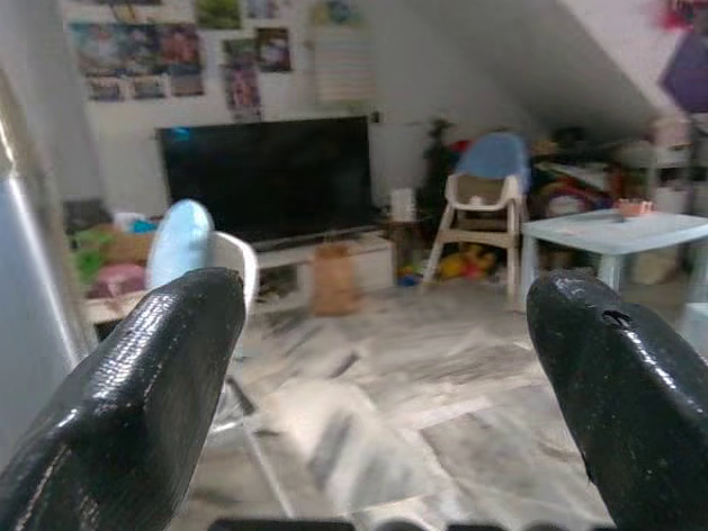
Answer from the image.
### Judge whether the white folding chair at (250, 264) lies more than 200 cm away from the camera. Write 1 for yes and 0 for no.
0

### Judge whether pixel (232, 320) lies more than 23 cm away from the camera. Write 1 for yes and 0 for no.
0

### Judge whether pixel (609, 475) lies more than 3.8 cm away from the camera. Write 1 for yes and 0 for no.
1

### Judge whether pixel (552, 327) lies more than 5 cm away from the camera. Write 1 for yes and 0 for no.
1

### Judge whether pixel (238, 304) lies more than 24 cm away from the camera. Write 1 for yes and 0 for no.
0

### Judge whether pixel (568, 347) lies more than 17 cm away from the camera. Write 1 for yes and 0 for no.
0

